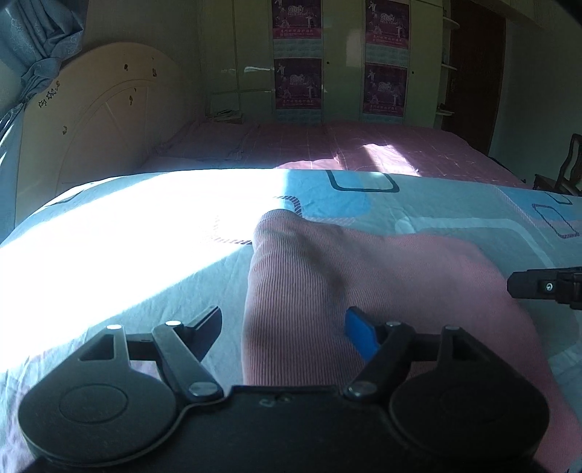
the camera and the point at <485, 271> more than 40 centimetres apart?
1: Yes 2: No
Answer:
2
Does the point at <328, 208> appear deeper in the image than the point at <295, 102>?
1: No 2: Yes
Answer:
1
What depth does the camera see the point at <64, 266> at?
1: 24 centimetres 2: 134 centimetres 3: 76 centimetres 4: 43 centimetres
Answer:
1
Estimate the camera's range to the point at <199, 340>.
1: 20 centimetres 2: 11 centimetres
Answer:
2
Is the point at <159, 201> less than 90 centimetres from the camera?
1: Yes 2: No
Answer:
1
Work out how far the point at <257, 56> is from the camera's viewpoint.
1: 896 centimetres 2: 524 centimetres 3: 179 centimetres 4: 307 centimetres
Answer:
3
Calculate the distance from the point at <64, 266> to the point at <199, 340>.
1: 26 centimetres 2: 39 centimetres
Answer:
1
